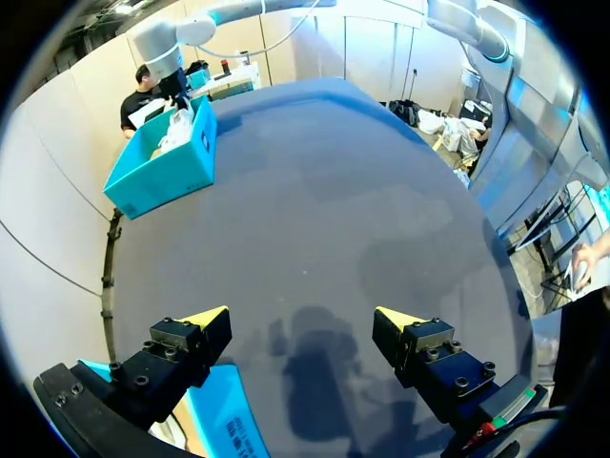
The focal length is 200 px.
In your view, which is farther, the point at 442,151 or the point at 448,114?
the point at 448,114

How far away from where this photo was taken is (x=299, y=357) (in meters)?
0.267

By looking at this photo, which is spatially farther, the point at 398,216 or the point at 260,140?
the point at 260,140

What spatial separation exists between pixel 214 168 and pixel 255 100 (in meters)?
0.459

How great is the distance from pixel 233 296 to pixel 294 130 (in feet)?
1.615

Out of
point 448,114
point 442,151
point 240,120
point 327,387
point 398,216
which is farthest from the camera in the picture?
point 448,114

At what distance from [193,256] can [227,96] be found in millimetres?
1752

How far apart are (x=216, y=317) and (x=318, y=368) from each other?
0.239m

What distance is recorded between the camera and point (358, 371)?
0.247 metres

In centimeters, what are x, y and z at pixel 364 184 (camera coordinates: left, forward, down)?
(-13.7, 42.7, -10.9)

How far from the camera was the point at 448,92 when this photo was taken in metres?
1.683

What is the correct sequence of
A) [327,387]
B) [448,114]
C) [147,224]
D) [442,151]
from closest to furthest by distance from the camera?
[327,387] < [147,224] < [442,151] < [448,114]

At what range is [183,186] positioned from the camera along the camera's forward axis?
16.96 inches

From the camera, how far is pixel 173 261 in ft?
1.188

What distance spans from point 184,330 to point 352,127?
0.643 m

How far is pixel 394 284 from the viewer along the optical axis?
0.312 meters

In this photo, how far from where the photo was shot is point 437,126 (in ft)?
5.709

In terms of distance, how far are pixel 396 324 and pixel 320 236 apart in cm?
29.3

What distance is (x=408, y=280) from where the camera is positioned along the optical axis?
0.313 m

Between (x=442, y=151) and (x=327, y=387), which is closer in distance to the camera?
(x=327, y=387)

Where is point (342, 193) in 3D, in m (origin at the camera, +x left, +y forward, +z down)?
(-0.084, 0.417, -0.086)

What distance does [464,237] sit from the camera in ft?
1.120

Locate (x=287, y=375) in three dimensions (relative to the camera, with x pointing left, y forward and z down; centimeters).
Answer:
(2.4, 25.2, 21.6)
